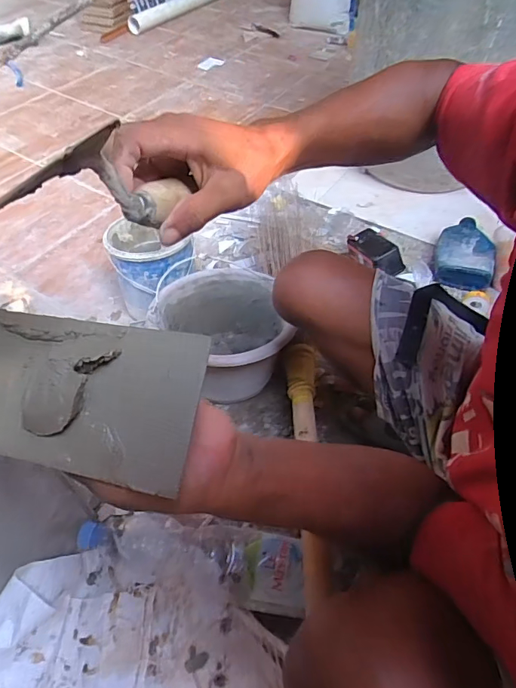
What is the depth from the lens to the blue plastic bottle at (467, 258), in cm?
109.4
